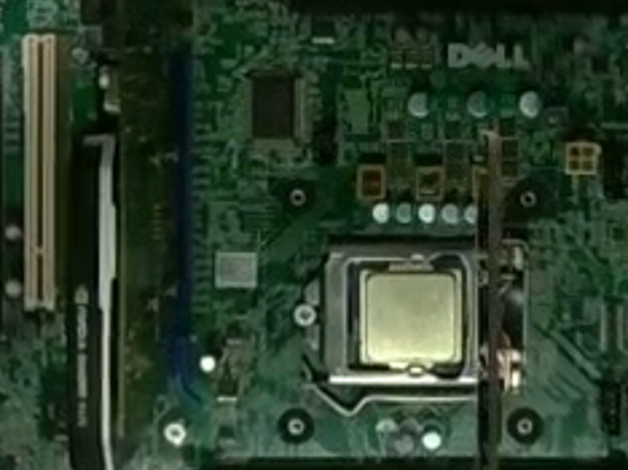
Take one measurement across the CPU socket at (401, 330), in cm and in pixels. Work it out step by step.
Actual size ≈ 4.7 cm
Edge pixels: (401, 243), (401, 388)
Apparent size = 388 - 243 = 145 px
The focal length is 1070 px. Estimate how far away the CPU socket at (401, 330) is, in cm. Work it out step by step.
Distance from the camera = focal length · actual size / apparent size = 1070 · 4.7 / 145 = 34.7 cm
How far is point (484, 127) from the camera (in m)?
0.346
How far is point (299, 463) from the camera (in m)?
0.348
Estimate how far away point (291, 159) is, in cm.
34.6
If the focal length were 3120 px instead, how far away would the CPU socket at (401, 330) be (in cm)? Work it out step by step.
Distance from the camera = focal length · actual size / apparent size = 3120 · 4.7 / 145 = 101.1 cm
